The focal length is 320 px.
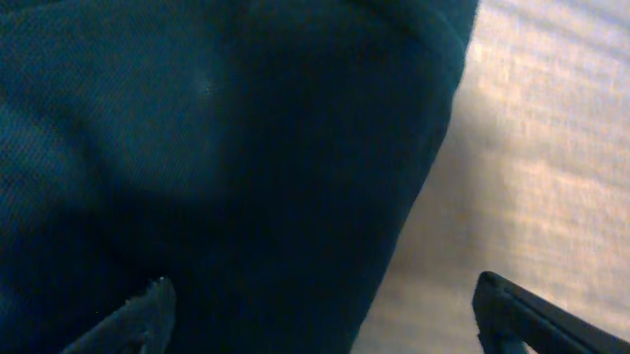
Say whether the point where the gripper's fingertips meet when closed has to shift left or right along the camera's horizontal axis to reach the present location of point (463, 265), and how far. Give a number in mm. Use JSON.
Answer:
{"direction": "right", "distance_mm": 56}

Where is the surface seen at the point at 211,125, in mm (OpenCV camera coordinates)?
(-36, -18, 107)

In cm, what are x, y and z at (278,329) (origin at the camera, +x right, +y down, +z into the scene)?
(-1.4, 5.2, 10.8)

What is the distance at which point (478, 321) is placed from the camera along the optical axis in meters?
0.089

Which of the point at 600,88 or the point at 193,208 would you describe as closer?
the point at 193,208

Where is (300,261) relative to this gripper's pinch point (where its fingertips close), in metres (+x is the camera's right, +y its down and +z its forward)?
(-0.005, -0.005, 0.015)

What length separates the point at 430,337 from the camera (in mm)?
118

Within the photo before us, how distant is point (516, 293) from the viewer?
77 millimetres

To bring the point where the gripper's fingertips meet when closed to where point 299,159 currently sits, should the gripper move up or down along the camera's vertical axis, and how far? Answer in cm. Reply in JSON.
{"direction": "up", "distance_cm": 4.0}

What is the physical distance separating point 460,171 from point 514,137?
1.11 inches

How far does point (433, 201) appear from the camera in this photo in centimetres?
12.2

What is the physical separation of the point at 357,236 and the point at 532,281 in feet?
0.242

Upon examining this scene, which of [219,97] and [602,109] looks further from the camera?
[602,109]

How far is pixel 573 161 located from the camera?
0.131 m

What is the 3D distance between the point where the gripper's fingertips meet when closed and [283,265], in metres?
0.018

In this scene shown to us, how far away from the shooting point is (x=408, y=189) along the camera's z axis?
0.384 feet

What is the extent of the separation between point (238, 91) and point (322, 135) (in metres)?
0.032

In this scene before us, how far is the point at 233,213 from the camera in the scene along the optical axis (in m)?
0.107

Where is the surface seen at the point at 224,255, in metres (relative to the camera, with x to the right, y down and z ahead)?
(-0.031, 0.026, 0.107)

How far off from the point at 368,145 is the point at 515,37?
8.1cm

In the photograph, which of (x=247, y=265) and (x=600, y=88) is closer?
(x=247, y=265)

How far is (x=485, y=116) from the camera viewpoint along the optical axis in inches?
5.03

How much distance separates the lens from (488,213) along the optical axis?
0.408 ft

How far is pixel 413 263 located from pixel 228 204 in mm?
71
